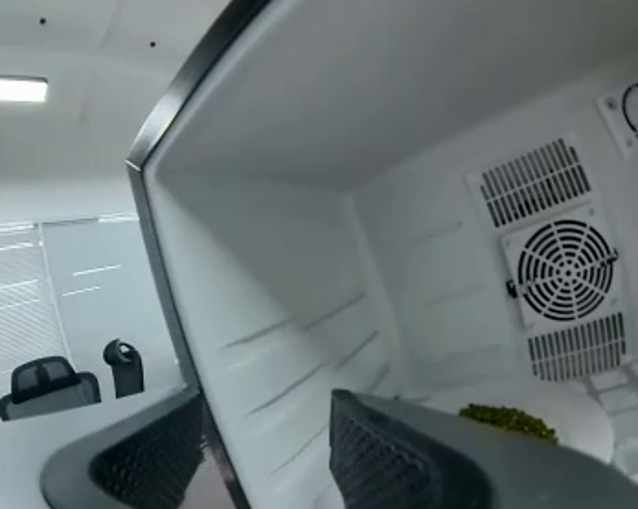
Would you say the spot at pixel (444, 171) or the spot at pixel (298, 78) is farther from the camera?
A. the spot at pixel (444, 171)
B. the spot at pixel (298, 78)
A. the spot at pixel (444, 171)

Would you say the spot at pixel (341, 171) or the spot at pixel (45, 410) is farther from the camera?
A. the spot at pixel (45, 410)
B. the spot at pixel (341, 171)
A. the spot at pixel (45, 410)

Would you say the spot at pixel (350, 204) or the spot at pixel (458, 116) is farther from the camera?
A. the spot at pixel (458, 116)
B. the spot at pixel (350, 204)
B. the spot at pixel (350, 204)

What distance is there between the spot at pixel (436, 109) and the spot at pixel (458, 116)?
A. 2.7 inches
B. 0.7 inches
C. 1.4 inches
C. 1.4 inches

What's the z-distance of the spot at pixel (436, 109) from the camera?
A. 3.9 inches
B. 6.9 inches
B. 6.9 inches

